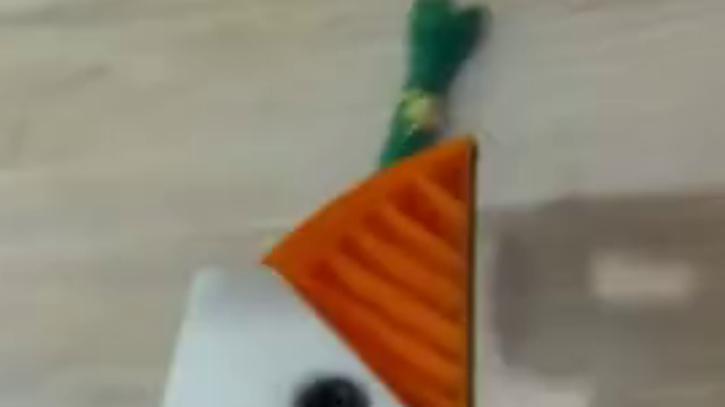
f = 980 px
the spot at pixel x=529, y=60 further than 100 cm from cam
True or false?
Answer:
false
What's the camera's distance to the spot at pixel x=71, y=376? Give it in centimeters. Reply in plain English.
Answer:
I'd estimate 53.6 cm.
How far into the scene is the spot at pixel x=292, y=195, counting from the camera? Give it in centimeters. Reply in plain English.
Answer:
Its depth is about 51.8 cm.
